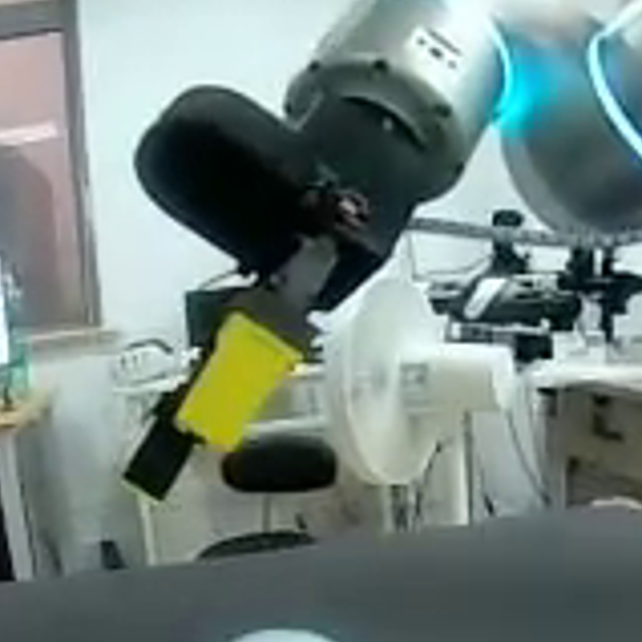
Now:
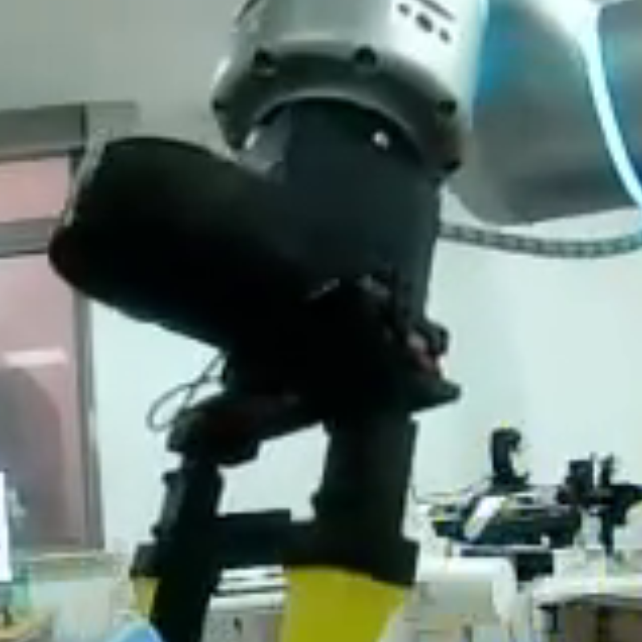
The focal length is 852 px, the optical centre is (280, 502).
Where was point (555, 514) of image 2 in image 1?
[555, 299]
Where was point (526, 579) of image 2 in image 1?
[525, 361]
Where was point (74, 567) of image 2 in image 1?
[72, 345]
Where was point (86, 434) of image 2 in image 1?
[81, 209]
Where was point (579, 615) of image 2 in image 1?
[576, 401]
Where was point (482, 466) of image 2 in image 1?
[483, 246]
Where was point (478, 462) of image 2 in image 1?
[479, 242]
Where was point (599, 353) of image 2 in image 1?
hidden
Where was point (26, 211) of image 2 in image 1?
out of view
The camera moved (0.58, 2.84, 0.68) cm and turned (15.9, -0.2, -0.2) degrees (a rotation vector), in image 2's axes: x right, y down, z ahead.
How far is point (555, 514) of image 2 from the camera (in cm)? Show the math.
In image 1: (555, 299)
Lens distortion: too large to triangulate
Estimated depth ≈ 179.2 cm
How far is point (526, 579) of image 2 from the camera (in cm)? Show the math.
In image 1: (525, 361)
Lens distortion: too large to triangulate
Estimated depth ≈ 182.6 cm
